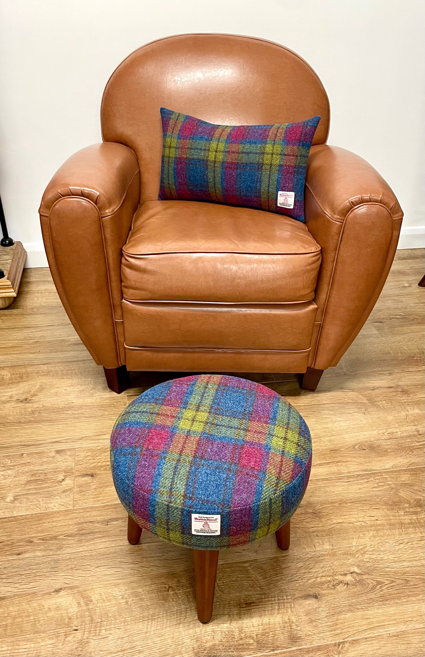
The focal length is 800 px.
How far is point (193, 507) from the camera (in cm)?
146.5
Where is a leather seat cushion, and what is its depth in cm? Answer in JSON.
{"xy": [218, 256], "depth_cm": 192.0}
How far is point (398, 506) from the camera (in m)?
1.847
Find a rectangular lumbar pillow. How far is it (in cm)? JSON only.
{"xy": [236, 162], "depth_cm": 209.9}
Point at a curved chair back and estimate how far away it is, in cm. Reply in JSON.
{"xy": [207, 91], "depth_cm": 227.7}
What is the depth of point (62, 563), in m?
1.709
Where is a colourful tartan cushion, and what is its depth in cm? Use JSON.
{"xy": [209, 459], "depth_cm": 151.8}
